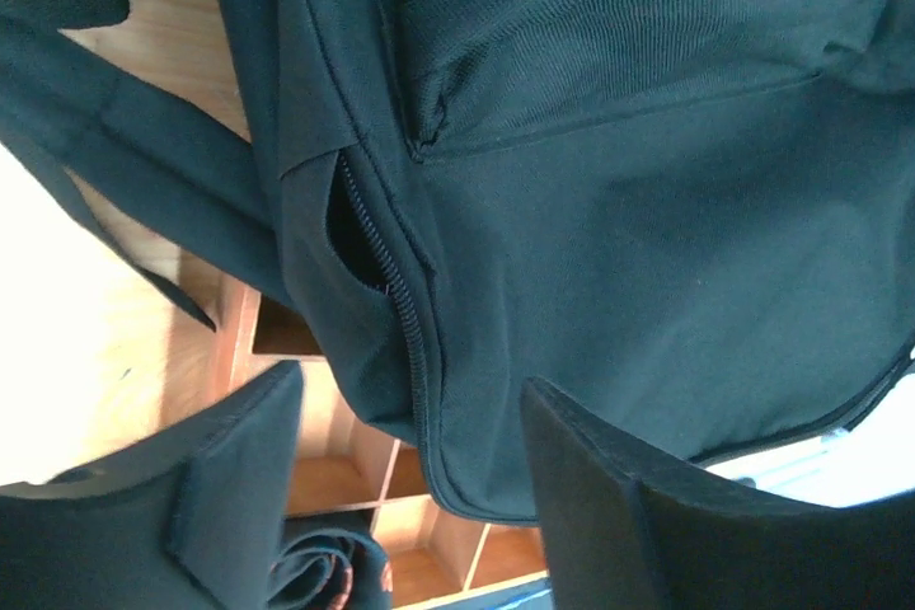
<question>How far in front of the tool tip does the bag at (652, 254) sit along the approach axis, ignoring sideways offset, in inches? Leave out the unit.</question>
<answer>3.1</answer>
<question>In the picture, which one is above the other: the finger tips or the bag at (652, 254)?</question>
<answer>the bag at (652, 254)</answer>
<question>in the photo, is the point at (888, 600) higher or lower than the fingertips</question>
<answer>lower</answer>
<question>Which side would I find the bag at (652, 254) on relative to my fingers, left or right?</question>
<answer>right</answer>
